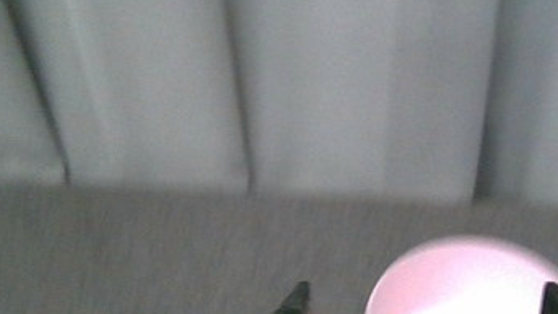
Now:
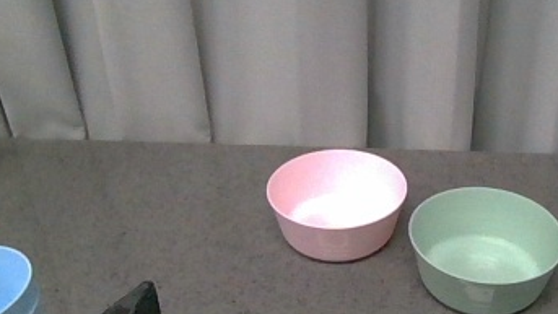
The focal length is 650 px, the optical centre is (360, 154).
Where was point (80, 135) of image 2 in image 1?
[57, 176]
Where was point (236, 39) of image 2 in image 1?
[293, 50]
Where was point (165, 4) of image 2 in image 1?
[183, 0]
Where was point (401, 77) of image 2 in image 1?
[535, 104]
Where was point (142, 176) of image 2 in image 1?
[152, 256]
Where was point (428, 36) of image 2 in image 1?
out of view
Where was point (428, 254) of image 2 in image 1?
out of view
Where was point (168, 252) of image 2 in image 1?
out of view
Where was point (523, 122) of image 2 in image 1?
out of view
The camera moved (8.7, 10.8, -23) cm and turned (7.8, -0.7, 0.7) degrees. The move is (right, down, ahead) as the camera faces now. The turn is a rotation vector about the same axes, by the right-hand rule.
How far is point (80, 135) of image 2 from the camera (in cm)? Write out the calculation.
Same point in image 1: (57, 176)
Lens distortion: small
Corrected for the turn = (57, 176) rotated by (-7.8, 0.7, -0.7) degrees = (63, 269)
Parallax in y = 269 − 135 = 134 px
Pixels from centre = 269 − 154 = 115 px
Depth = (focal length × move down − pixels from centre × move ahead) / parallax = (650 × 10.8 − 115 × (-23)) / 134 = (7020 − (-2645)) / 134 = 9665 / 134 = 72.1 cm
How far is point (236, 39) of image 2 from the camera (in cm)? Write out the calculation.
Same point in image 1: (293, 50)
Lens distortion: small
Corrected for the turn = (293, 50) rotated by (-7.8, 0.7, -0.7) degrees = (301, 140)
Parallax in y = 140 − 39 = 101 px
Pixels from centre = 140 − 154 = -14 px
Depth = (focal length × move down − pixels from centre × move ahead) / parallax = (650 × 10.8 − (-14) × (-23)) / 101 = (7020 − 322) / 101 = 6698 / 101 = 66.3 cm
